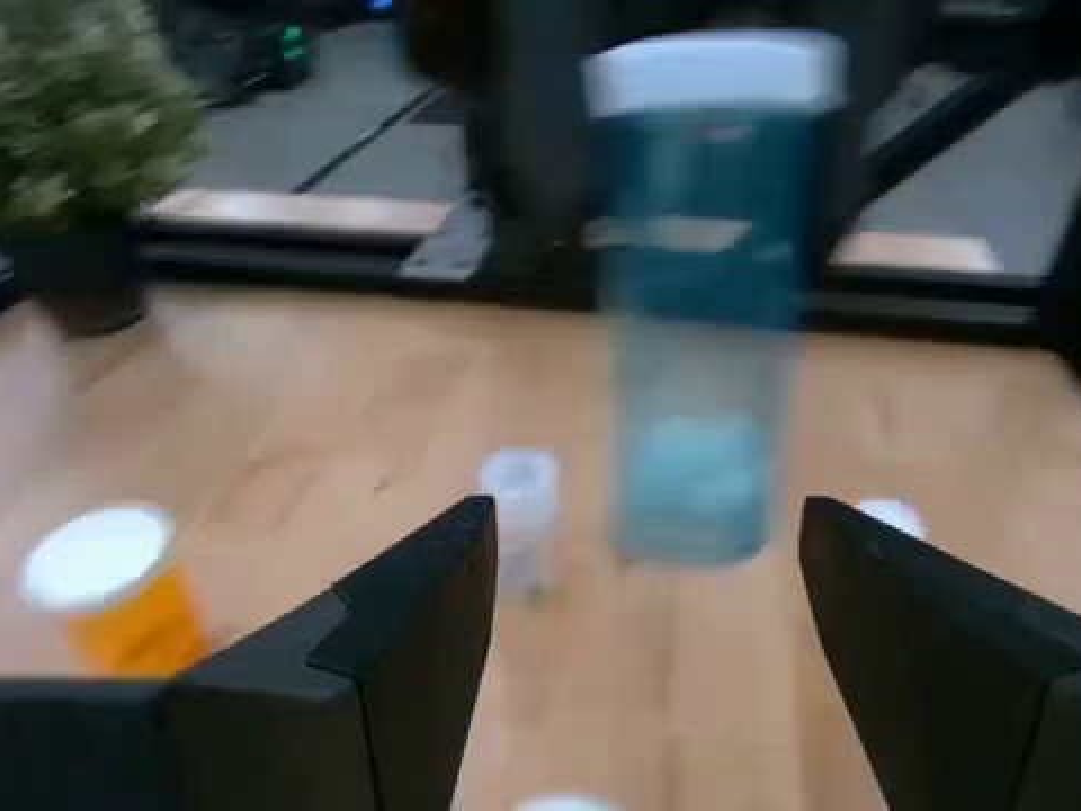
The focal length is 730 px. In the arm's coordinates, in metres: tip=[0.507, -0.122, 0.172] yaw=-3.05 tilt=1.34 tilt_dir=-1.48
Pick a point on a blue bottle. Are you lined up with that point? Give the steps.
Blue bottle: pixel (710, 102)
Going straight down, the gripper lands: below the picture
Gap right in the picture ≈ 0.006 m
Gap up in the picture ≈ 0.024 m
Picture right, in the arm's axes = (cos(yaw), sin(yaw)) = (cos(-3.05), sin(-3.05)) = (-0.996, -0.091)
Picture up, in the arm's axes = (-sin(yaw), cos(yaw)) = (0.091, -0.996)
Move = gap right × picture right + gap up × picture up = 0.006 × (-0.996, -0.091) + 0.024 × (0.091, -0.996) = (-0.004, -0.024) m
New position = tip + move = (0.507, -0.122) + (-0.004, -0.024) = (0.503, -0.146) m
Length of the move = √((-0.004)² + (-0.024)²) = 0.024 m
Lined up (within 0.02 m)? 0.024 ≥ 0.02, so no
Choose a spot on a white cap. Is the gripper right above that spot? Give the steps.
White cap: pixel (93, 562)
Going straight down, the gripper lands: below the picture
Gap right in the picture ≈ -0.173 m
Gap up in the picture ≈ 0.095 m
Picture right, in the arm's axes = (cos(yaw), sin(yaw)) = (cos(-3.05), sin(-3.05)) = (-0.996, -0.091)
Picture up, in the arm's axes = (-sin(yaw), cos(yaw)) = (0.091, -0.996)
Move = gap right × picture right + gap up × picture up = -0.173 × (-0.996, -0.091) + 0.095 × (0.091, -0.996) = (0.181, -0.079) m
New position = tip + move = (0.507, -0.122) + (0.181, -0.079) = (0.688, -0.201) m
Length of the move = √(0.181² + (-0.079)²) = 0.197 m
Lined up (within 0.02 m)? 0.197 ≥ 0.02, so no
